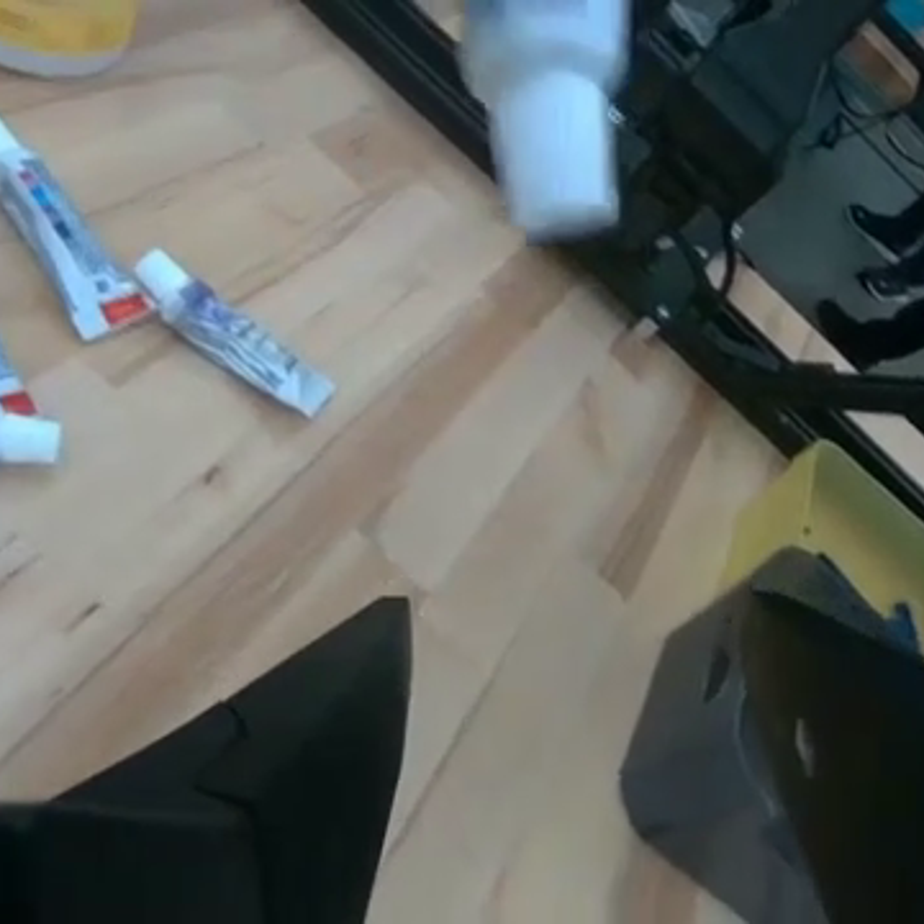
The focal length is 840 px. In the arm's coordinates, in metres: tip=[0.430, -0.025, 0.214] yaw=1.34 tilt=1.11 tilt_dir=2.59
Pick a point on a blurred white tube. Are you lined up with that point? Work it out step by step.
Blurred white tube: pixel (555, 129)
Spot straight below the gripper: (161, 903)
Error right in the picture ≈ -0.022 m (measured in the arm's xy plane; from this camera angle, the point appears right of the landing spot)
Error up in the picture ≈ 0.058 m
Picture right, in the arm's axes = (cos(yaw), sin(yaw)) = (cos(1.34), sin(1.34)) = (0.229, 0.973)
Picture up, in the arm's axes = (-sin(yaw), cos(yaw)) = (-0.973, 0.229)
Move = error right × picture right + error up × picture up = -0.022 × (0.229, 0.973) + 0.058 × (-0.973, 0.229) = (-0.061, -0.008) m
New position = tip + move = (0.430, -0.025) + (-0.061, -0.008) = (0.369, -0.033) m
Length of the move = √((-0.061)² + (-0.008)²) = 0.062 m
Lined up (within 0.02 m)? 0.062 ≥ 0.02, so no
